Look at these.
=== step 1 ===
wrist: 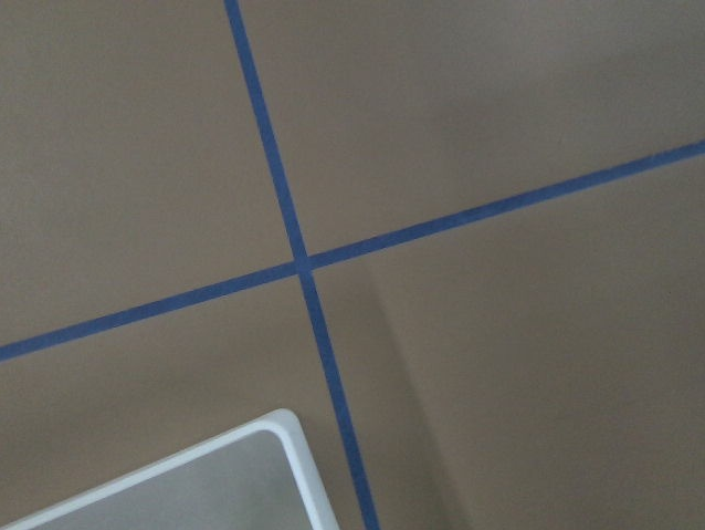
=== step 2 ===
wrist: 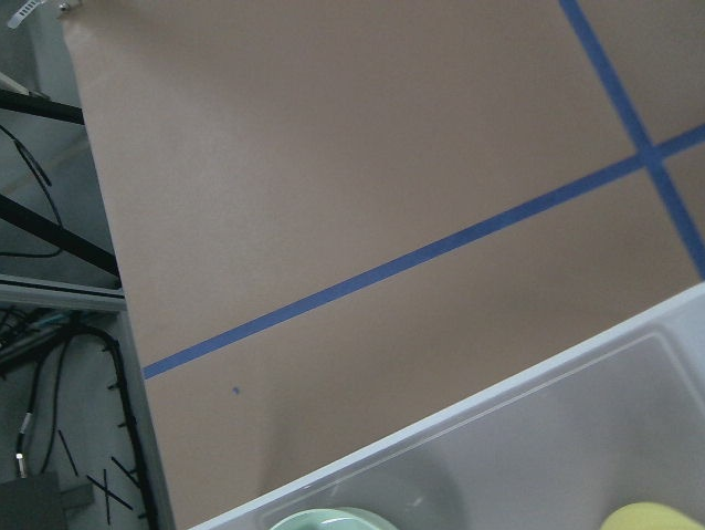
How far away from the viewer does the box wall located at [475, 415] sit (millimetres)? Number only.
325

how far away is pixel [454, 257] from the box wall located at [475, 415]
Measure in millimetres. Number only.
103

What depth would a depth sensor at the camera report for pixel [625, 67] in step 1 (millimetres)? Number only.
381

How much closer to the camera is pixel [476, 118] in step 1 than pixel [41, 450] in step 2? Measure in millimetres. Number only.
893

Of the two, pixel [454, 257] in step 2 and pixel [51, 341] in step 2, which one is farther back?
pixel [51, 341] in step 2

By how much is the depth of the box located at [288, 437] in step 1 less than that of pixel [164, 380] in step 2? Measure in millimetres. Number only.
59

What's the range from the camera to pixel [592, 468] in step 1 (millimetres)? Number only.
352

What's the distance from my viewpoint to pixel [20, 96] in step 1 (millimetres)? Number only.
374

